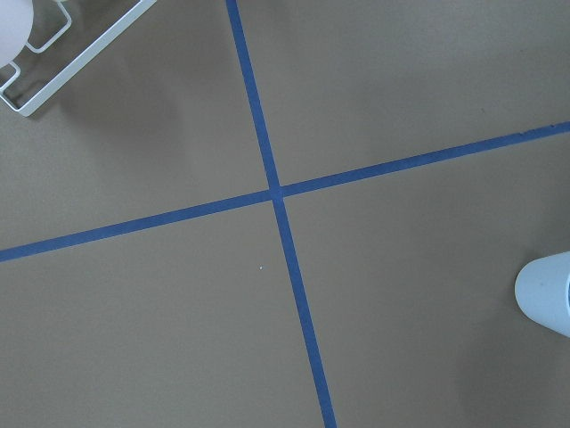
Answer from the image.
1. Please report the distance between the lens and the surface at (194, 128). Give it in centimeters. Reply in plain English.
It's roughly 37.8 centimetres from the lens.
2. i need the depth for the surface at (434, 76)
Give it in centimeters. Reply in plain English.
Approximately 38.7 centimetres.
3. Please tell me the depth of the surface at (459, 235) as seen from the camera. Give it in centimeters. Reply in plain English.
37.3 centimetres, roughly.
